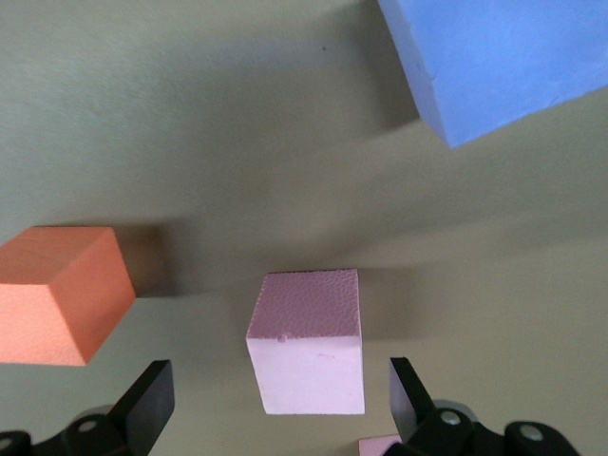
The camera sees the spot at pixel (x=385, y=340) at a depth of 26 centimeters.
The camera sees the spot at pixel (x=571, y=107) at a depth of 17 centimeters.
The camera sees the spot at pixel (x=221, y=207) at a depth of 22 centimeters.
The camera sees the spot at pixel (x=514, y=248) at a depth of 21 centimeters.
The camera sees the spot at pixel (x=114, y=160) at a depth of 21 centimeters.
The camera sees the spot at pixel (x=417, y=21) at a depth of 11 centimeters.
